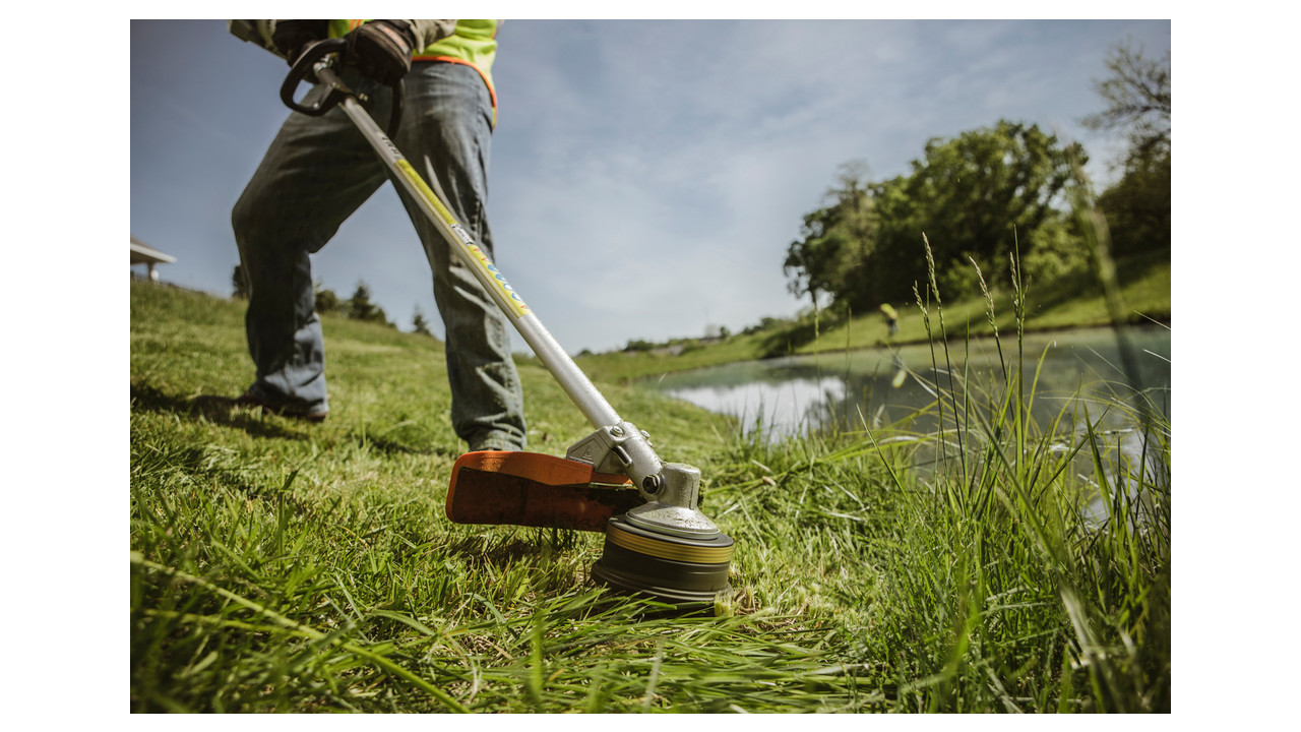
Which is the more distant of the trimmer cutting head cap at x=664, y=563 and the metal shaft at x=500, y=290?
The metal shaft.
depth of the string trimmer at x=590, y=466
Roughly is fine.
Approx. 83 centimeters.
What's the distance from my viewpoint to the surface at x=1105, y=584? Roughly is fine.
Approx. 64 centimeters.
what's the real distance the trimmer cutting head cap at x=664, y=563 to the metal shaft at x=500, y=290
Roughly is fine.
Approx. 46 centimeters.
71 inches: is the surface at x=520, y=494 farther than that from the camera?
No.
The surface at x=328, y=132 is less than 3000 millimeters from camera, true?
Yes.
